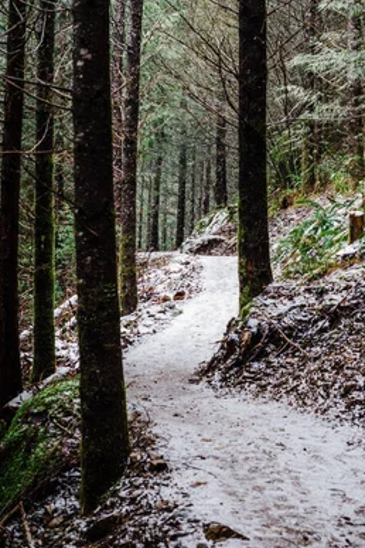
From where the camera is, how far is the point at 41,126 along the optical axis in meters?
7.09

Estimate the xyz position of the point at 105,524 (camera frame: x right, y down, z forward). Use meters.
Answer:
(-0.52, 1.70, 3.73)

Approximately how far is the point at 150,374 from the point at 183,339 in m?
1.88

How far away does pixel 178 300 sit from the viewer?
12195 mm

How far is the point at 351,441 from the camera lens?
4528 millimetres

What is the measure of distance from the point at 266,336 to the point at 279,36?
1057cm

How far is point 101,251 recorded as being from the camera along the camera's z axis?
3.92m

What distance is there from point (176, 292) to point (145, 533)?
942 cm

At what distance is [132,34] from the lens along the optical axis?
10583 mm

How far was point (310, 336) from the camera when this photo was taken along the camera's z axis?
21.6 feet

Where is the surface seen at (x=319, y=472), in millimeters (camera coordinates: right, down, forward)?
(1047, 1499, 4044)

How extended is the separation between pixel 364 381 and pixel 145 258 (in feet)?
43.6

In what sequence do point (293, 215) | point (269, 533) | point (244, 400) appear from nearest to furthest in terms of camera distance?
point (269, 533) → point (244, 400) → point (293, 215)

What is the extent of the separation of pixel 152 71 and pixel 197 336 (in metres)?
13.6

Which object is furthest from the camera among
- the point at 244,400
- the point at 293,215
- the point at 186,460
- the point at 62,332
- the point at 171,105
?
the point at 171,105

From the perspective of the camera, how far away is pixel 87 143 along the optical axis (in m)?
3.76

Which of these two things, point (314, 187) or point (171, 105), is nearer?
point (314, 187)

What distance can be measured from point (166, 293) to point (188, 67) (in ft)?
33.2

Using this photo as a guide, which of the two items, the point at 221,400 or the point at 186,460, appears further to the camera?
the point at 221,400

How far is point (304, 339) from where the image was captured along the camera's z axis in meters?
6.61

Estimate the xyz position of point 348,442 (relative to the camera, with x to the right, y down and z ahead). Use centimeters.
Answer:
(143, 143, 451)

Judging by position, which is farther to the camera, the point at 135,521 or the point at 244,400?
the point at 244,400

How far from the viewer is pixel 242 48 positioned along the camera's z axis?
23.9ft
